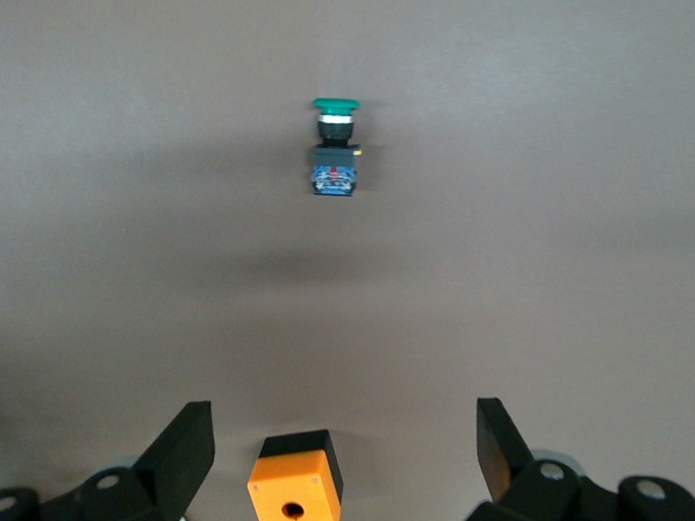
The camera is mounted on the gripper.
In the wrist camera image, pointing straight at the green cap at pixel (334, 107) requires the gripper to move up.
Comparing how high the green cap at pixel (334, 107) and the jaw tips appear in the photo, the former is higher.
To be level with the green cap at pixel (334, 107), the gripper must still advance 8 in.
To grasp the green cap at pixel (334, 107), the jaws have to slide left.
